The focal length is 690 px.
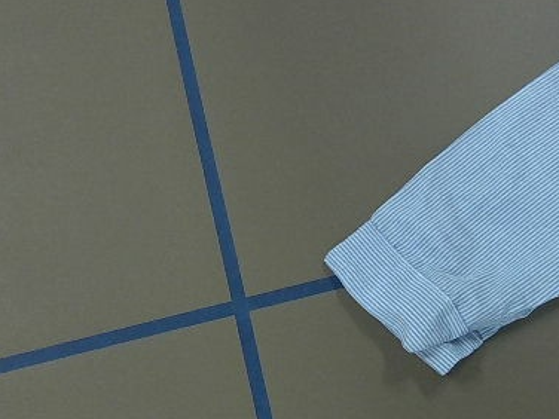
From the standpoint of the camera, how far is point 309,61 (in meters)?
0.521

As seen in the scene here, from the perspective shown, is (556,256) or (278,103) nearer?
(556,256)

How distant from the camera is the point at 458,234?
469 mm

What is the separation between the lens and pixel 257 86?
520 millimetres

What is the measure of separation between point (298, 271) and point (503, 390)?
160mm

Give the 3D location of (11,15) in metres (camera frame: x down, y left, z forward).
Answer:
(-0.145, 0.200, 0.560)

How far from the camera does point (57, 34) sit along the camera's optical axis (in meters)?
0.551

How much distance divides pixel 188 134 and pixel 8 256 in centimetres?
15.1

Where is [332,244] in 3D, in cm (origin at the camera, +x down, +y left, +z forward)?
(2.4, -3.7, 48.0)

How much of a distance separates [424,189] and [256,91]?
0.143 metres

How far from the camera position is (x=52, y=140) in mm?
527

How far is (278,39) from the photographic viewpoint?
1.735 ft

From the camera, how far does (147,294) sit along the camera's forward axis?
19.08 inches

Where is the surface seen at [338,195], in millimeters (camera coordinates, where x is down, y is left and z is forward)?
(-10, -42, 490)

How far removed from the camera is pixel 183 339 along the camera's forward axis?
473mm

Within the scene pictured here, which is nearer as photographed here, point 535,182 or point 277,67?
point 535,182

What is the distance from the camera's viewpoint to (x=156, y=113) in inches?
20.59

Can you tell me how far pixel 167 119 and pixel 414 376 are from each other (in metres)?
0.255

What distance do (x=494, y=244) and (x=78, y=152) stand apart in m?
0.304

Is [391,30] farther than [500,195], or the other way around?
[391,30]

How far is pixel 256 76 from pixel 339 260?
0.503 feet
